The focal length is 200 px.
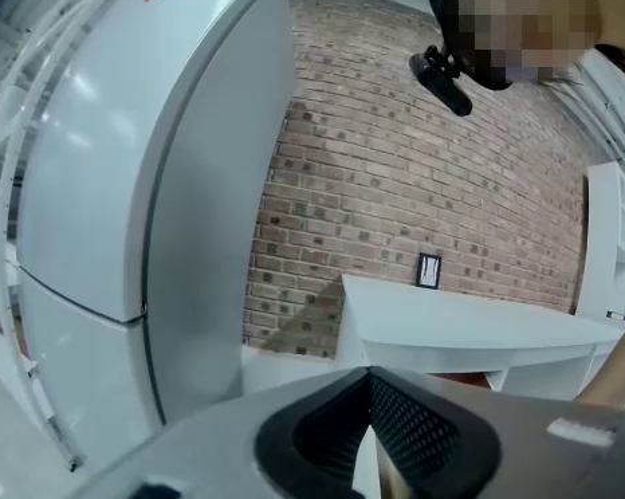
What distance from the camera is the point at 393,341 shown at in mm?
216

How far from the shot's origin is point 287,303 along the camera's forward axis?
0.829 metres

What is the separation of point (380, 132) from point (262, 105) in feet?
1.694

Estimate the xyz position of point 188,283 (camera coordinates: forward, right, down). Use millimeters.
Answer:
(409, -264, 66)

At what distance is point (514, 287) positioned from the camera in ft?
2.421

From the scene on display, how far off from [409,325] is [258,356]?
77.4cm

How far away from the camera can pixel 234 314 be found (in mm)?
683

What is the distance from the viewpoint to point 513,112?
0.731 meters

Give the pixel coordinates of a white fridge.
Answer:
(129, 172)

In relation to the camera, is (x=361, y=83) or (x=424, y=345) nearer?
(x=424, y=345)

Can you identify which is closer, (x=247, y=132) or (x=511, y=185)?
(x=247, y=132)

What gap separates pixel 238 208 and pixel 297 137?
44.3cm

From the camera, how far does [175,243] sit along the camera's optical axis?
35.3 centimetres

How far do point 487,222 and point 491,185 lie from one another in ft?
0.655

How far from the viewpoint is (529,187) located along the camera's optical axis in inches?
28.68

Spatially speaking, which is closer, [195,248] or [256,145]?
[195,248]

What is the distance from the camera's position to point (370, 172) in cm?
80.4

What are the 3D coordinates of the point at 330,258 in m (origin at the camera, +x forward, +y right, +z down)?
(0.816, 0.072, 0.035)
